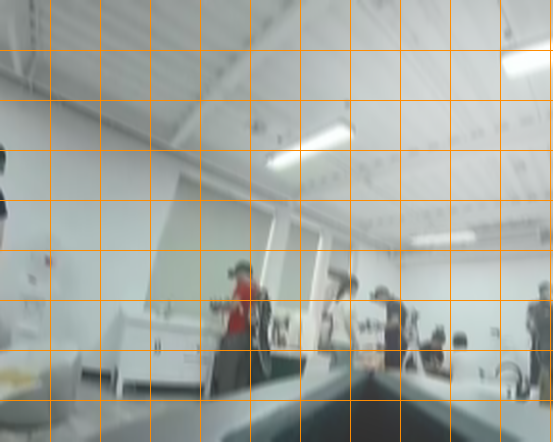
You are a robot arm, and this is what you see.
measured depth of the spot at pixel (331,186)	3.84 meters
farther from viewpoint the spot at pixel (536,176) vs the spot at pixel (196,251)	the spot at pixel (196,251)
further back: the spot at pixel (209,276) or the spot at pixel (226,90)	the spot at pixel (209,276)
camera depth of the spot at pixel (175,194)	3.73 meters
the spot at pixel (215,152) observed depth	3.78 meters
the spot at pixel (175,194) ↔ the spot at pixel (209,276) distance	1.12 meters
